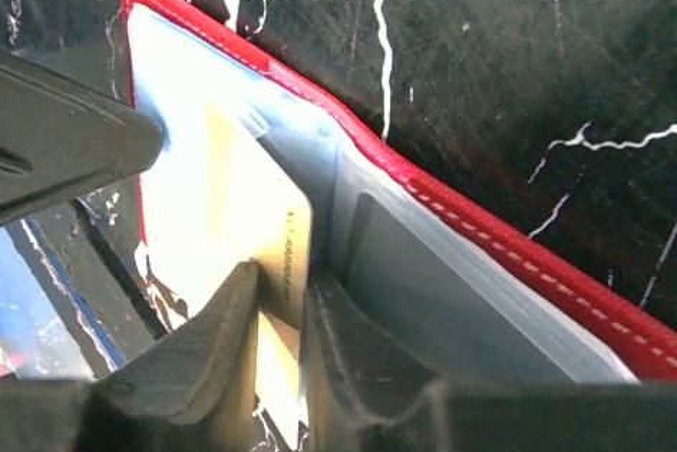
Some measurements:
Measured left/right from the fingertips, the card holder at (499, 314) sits 3.9 cm to the right.
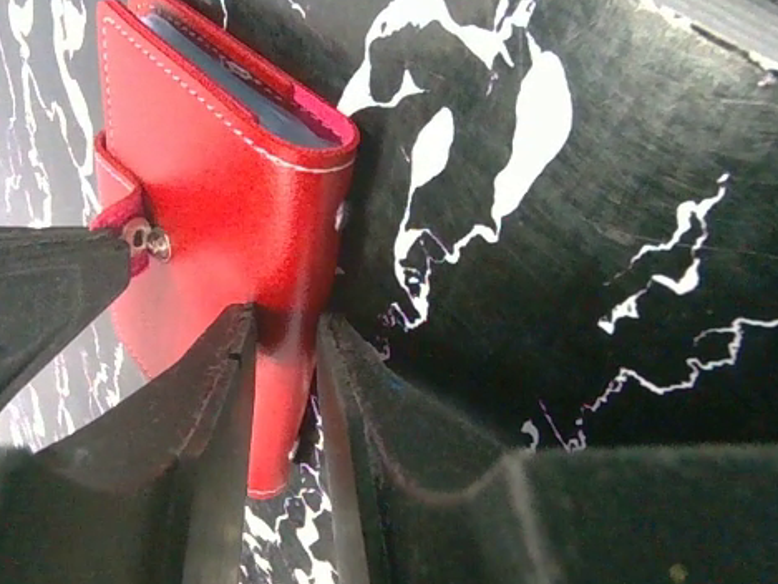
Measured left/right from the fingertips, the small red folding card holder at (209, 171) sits 1.4 cm to the left.
